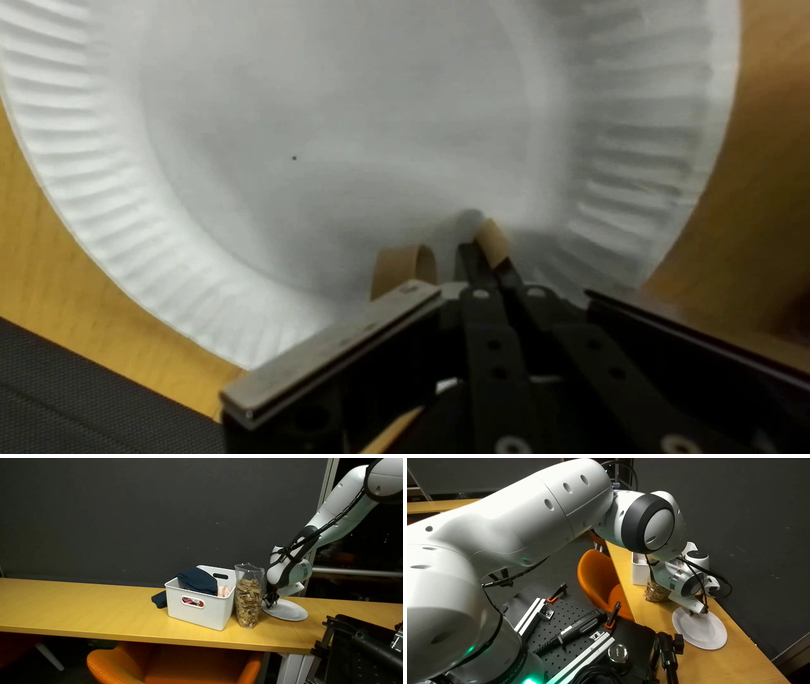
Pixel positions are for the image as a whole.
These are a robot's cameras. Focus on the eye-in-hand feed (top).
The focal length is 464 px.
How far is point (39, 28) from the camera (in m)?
0.146
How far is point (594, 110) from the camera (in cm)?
14.2
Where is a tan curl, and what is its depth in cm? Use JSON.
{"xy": [393, 268], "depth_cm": 14.9}
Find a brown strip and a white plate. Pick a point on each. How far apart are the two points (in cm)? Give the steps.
Brown strip: pixel (493, 241), depth ~ 15.7 cm
White plate: pixel (265, 113), depth ~ 16.1 cm
Difference across the image ~ 9.0 cm
Depth difference = 16.1 - 15.7 = 0.4 cm
Distance = sqrt(difference across the image**2 + depth difference**2) = sqrt(9.0**2 + 0.4**2) = 9.0 cm
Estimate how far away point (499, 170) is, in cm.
16.1
